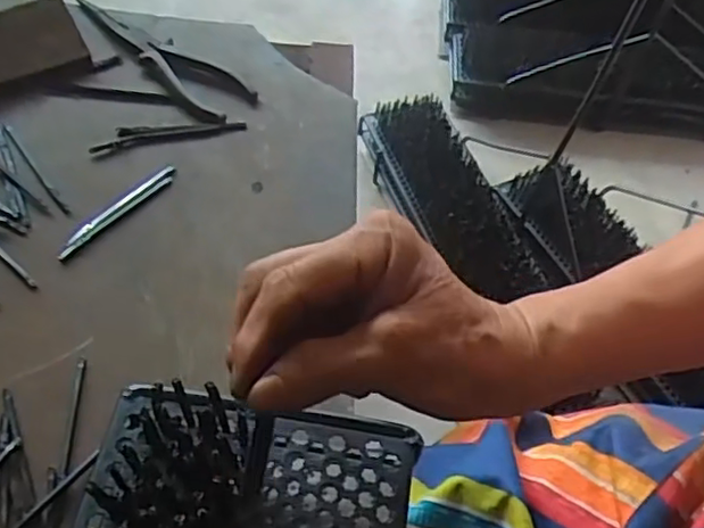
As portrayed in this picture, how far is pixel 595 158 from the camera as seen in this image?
136.5 centimetres

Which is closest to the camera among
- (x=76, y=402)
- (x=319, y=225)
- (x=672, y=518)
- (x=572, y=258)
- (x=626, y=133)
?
(x=672, y=518)

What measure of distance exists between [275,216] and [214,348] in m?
0.112

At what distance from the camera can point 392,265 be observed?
26.3 centimetres

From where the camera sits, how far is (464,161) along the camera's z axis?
121.8 centimetres

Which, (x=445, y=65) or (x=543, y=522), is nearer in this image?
(x=543, y=522)

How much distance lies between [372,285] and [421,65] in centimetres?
135.7

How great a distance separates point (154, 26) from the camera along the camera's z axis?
0.629 metres

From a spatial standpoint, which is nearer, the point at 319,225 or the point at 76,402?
the point at 76,402

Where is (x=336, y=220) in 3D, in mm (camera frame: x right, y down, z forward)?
(-12, -32, 524)

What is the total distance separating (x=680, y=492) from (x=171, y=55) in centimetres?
49.6

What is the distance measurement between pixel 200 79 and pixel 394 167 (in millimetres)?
633

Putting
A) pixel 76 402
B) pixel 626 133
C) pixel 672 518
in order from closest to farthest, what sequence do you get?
pixel 672 518 < pixel 76 402 < pixel 626 133

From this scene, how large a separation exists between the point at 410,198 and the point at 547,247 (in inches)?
8.96

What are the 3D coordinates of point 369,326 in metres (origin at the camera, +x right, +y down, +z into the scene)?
(0.006, 0.022, 0.257)

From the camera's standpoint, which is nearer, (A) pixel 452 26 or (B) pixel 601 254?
(B) pixel 601 254

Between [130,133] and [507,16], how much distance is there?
3.569 feet

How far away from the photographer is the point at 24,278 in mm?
477

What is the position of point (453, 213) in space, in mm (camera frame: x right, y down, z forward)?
(157, -78, 1116)

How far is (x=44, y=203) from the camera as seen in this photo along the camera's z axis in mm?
513

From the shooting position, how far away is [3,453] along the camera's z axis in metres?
0.407

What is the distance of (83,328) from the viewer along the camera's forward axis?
1.502 ft

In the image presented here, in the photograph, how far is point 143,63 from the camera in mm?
606
